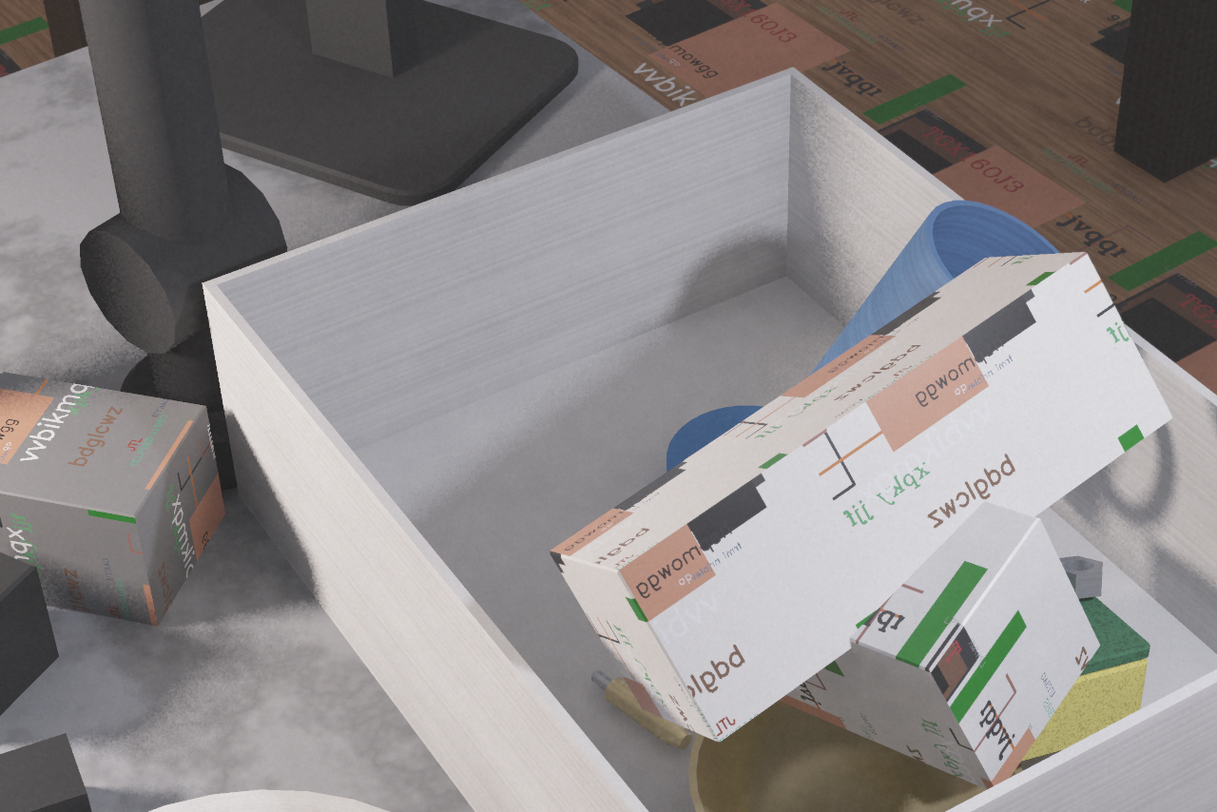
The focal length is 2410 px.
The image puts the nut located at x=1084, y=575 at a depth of 915 mm.
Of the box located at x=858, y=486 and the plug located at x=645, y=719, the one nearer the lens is the box.
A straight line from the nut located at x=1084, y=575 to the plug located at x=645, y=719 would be 182 mm long.
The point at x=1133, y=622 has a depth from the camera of 1003 mm.
